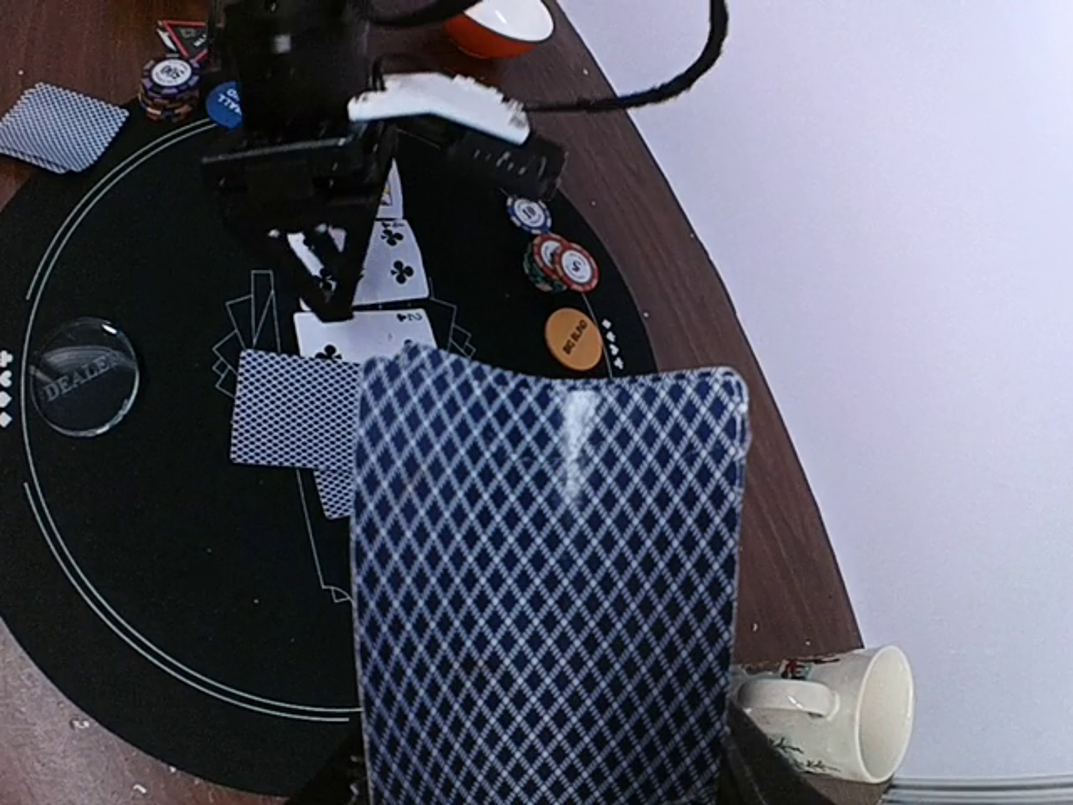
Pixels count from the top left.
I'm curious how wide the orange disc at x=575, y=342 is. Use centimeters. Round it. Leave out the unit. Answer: 5
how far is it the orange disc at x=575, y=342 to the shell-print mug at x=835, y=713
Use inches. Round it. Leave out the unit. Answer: 12
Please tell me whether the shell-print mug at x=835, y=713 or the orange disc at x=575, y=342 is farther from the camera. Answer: orange disc
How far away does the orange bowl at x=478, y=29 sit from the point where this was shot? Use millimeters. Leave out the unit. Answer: 413
